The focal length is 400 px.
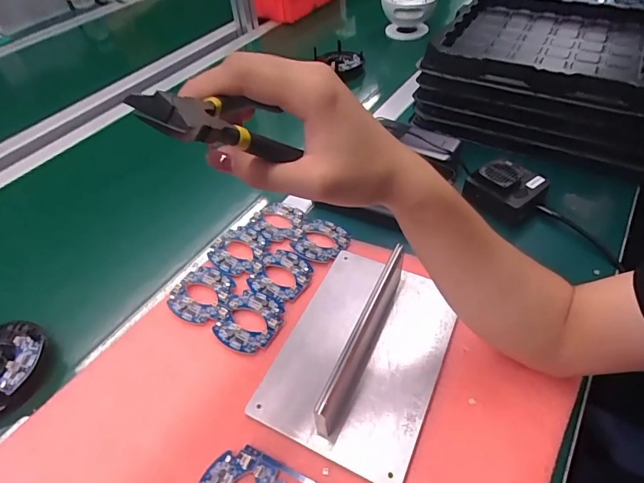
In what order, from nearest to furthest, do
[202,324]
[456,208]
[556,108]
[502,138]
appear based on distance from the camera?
[456,208], [202,324], [556,108], [502,138]

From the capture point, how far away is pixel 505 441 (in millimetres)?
332

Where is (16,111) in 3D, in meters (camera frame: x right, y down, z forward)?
(-0.880, -0.375, 1.167)

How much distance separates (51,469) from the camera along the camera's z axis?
33.5 cm

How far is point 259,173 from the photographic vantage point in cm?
21.7

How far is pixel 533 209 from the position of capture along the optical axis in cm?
49.5

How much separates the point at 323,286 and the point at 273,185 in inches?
8.88

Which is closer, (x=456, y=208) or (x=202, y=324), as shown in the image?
(x=456, y=208)

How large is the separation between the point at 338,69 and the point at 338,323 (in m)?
0.545

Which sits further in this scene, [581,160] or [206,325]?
[581,160]

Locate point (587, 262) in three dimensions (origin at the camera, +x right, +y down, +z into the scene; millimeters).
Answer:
(294, 23, 448)

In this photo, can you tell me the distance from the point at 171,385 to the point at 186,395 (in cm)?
1.9

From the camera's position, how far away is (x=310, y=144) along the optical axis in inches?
8.68

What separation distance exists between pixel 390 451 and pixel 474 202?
1.083ft

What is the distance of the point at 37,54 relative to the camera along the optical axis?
1.058m

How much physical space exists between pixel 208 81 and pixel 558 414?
367 millimetres

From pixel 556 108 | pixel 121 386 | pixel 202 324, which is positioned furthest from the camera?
pixel 556 108

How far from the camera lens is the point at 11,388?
0.378m

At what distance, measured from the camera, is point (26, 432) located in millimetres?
357

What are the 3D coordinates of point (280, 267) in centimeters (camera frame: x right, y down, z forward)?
(-4.7, 2.9, 45.6)

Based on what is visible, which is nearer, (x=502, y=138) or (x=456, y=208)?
(x=456, y=208)

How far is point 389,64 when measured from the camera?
0.890 metres

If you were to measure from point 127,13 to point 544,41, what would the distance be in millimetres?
1244
